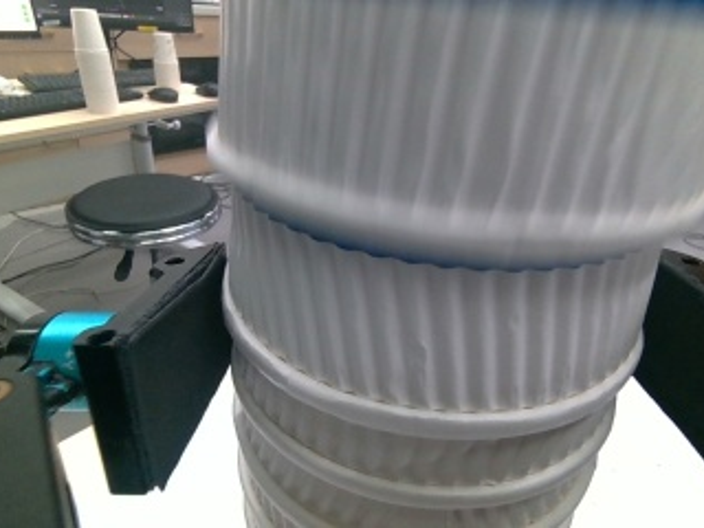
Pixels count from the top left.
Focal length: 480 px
**Identify whichever of point (53, 168) and point (232, 491) lies farther from the camera.**
point (53, 168)

**Estimate how far from the lens point (97, 304) is. Answer in m. Digits only.**
1.62

**Along the viewing direction, how far away is point (674, 339), in m? Digits only.**
0.08

**Depth of point (487, 399) from the viewer, in m? Digits only.**
0.06

**point (91, 276) further than 3 metres from cam**
no

